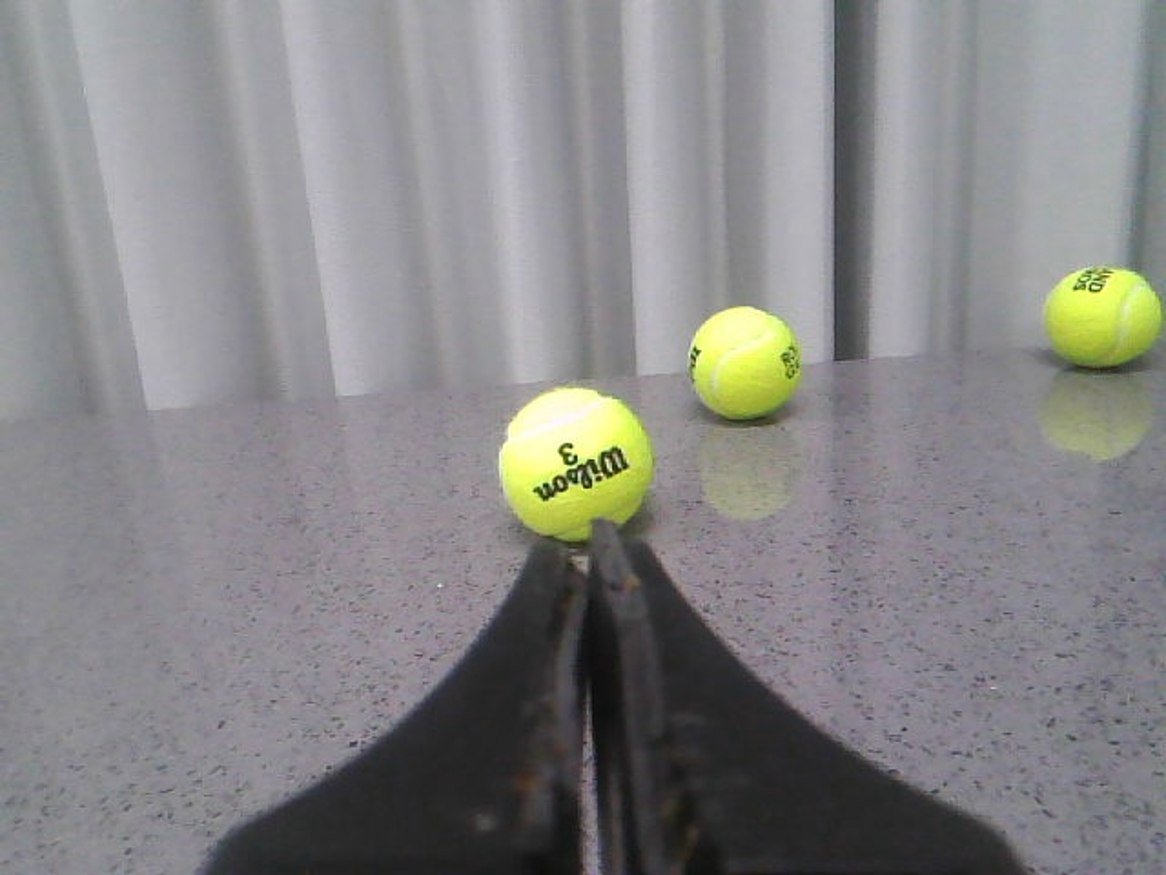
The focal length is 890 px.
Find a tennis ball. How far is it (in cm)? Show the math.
Location: (576, 460)
Opposite edges: (506, 493), (643, 430)
Apparent size = √((643 - 506)² + (493 - 430)²) = 151 px
Physical size ≈ 6.6 cm
Depth = focal length × physical size / apparent size = 890 × 6.6 / 151 = 38.9 cm
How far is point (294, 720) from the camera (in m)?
0.292
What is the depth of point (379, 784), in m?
0.063
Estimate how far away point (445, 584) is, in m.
0.373
